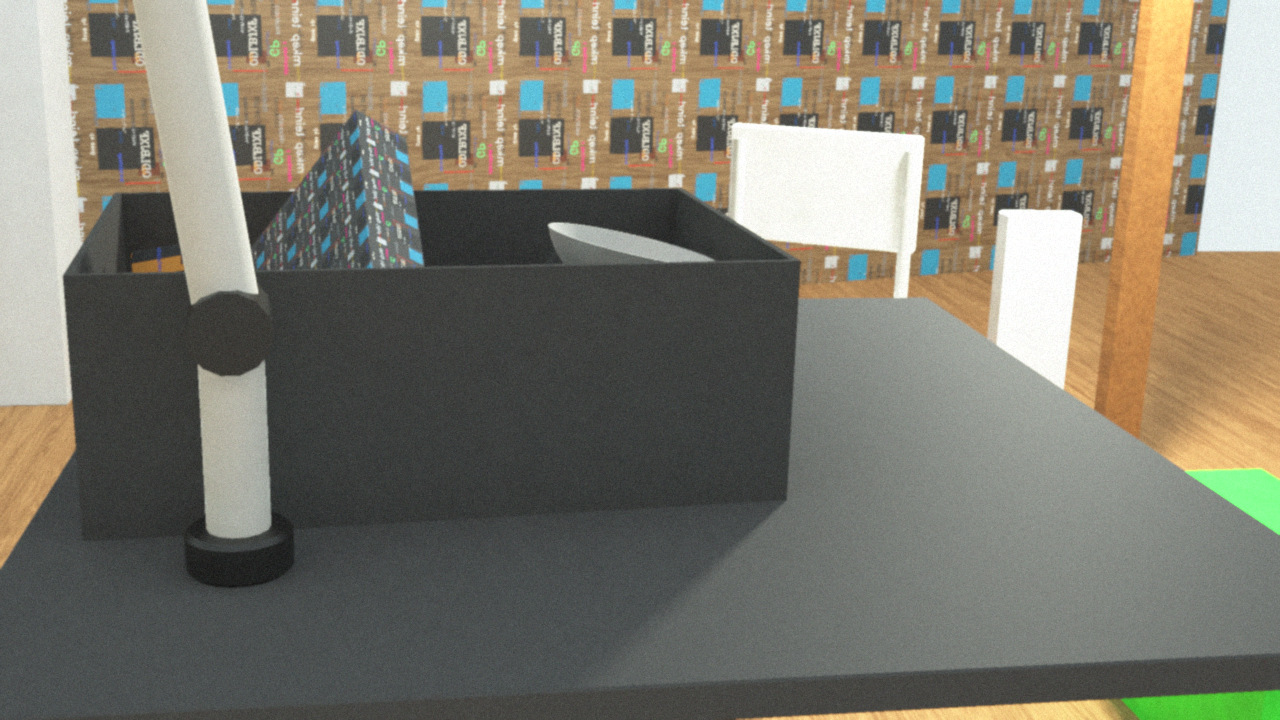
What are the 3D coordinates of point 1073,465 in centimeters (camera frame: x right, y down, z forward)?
(42.5, 10.3, 145.6)

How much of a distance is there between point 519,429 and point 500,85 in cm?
385.1

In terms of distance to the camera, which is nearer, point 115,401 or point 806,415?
point 115,401

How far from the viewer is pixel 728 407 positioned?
1.30m

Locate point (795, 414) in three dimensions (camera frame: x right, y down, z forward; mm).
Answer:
(167, 58, 1591)

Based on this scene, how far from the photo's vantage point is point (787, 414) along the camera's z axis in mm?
1318

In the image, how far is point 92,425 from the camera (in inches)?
46.45

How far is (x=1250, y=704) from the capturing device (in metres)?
2.15

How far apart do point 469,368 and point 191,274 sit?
0.831ft

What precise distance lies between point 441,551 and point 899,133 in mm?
4732

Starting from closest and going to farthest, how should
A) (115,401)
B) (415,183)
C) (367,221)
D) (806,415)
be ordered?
(115,401) < (367,221) < (806,415) < (415,183)

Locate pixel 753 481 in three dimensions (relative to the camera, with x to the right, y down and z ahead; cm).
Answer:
(10.1, 10.9, 132.8)

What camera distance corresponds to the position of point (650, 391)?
1.28m

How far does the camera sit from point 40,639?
3.394ft

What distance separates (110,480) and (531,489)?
13.53 inches

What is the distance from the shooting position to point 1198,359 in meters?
4.77

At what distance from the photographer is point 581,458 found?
1.28m

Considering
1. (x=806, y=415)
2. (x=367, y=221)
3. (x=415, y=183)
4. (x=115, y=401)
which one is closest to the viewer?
(x=115, y=401)

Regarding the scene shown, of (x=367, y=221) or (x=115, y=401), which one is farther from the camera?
(x=367, y=221)

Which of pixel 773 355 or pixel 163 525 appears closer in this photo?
pixel 163 525

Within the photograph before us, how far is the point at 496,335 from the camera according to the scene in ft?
4.06

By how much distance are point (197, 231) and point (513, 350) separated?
11.40 inches

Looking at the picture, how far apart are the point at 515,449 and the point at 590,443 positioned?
2.57 inches
